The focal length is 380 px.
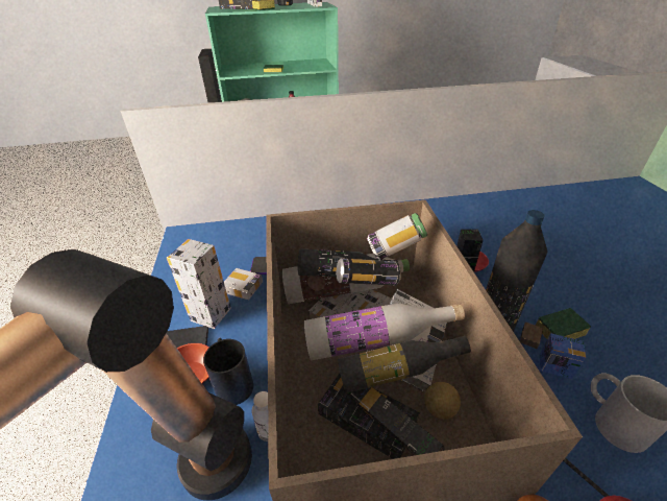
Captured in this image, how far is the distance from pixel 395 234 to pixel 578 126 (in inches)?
37.01

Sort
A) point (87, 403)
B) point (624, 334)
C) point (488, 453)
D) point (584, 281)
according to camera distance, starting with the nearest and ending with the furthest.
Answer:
point (488, 453)
point (624, 334)
point (584, 281)
point (87, 403)

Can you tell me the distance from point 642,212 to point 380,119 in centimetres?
95.6

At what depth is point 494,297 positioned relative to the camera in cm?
83.3

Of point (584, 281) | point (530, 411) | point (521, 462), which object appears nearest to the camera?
point (521, 462)

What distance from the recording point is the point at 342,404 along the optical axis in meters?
0.713

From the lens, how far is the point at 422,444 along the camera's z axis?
59.2 centimetres

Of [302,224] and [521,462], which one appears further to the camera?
[302,224]

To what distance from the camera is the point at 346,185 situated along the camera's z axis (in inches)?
50.63

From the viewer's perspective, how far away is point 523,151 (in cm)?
132.6

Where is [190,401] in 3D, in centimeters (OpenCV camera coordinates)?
(-18.7, 19.7, 49.1)

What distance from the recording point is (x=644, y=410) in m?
0.699

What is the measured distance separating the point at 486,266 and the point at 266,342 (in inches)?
24.60

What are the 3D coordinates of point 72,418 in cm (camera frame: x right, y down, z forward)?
(-100.3, 64.3, 144.3)

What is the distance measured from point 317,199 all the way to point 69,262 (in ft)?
3.230

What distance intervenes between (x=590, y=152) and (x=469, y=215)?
1.774 feet

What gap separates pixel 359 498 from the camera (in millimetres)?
500

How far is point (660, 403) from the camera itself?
0.668 metres

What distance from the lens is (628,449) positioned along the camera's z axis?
67.1cm

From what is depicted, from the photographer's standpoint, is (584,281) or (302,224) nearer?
(302,224)

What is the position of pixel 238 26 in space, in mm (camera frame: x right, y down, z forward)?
(-536, -1258, 2112)

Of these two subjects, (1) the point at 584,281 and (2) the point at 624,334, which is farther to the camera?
(1) the point at 584,281

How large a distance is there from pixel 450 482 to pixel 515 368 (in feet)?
0.666
